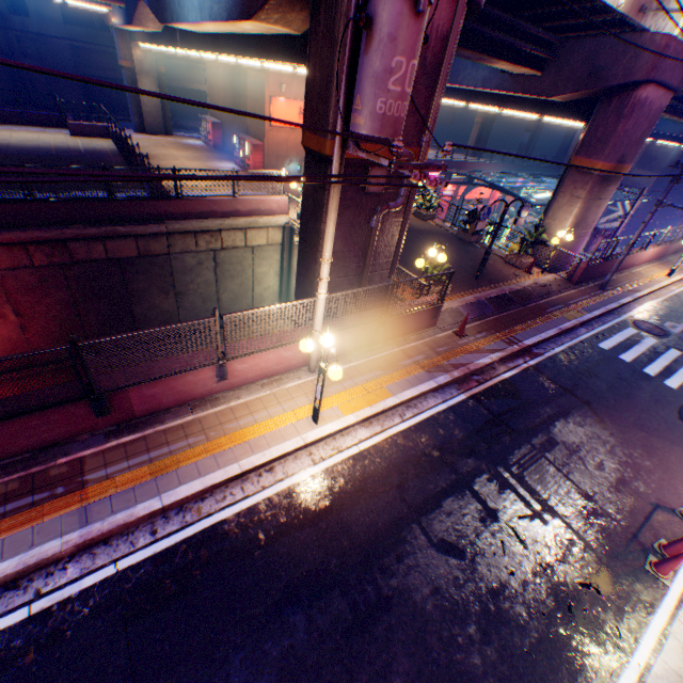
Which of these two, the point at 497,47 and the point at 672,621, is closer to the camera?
the point at 672,621

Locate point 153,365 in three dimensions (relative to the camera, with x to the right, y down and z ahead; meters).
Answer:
(-3.85, 0.49, 6.98)

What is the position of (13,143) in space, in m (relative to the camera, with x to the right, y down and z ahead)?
(-20.80, -12.54, 21.64)

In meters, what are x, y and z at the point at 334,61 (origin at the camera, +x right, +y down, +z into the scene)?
(-0.14, -5.62, 6.86)

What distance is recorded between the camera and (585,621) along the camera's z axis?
18.2 ft

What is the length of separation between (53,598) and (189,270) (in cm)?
1426

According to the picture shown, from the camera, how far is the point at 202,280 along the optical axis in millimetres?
17375

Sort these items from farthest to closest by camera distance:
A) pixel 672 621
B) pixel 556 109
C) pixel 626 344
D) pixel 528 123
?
pixel 528 123 → pixel 556 109 → pixel 626 344 → pixel 672 621

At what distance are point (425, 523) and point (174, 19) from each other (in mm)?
18143

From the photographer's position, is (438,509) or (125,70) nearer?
(438,509)

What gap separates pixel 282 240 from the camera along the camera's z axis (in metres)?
18.6

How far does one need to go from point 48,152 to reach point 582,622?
3170cm

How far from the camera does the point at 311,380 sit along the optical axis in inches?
345

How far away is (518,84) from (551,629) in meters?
20.6

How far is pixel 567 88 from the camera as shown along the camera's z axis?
14.7m

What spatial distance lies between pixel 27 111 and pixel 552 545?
3988 centimetres

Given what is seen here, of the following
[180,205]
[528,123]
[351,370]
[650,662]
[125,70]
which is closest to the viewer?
[650,662]

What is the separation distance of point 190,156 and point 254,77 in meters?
7.69

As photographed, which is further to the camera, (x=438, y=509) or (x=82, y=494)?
(x=438, y=509)

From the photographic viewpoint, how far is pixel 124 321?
645 inches

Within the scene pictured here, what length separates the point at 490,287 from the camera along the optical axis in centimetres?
1462

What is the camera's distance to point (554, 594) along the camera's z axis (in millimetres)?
5797

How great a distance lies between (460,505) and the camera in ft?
22.5
